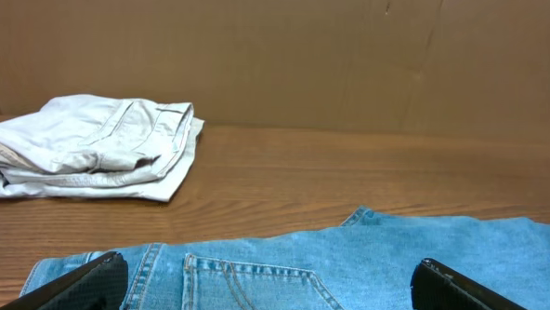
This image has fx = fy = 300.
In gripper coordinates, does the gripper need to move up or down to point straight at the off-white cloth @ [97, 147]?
Down
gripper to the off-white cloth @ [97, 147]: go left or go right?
Left
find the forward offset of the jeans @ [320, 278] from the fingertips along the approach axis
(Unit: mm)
148 millimeters
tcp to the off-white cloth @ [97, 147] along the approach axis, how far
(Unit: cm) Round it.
31 centimeters
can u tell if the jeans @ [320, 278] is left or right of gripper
Right
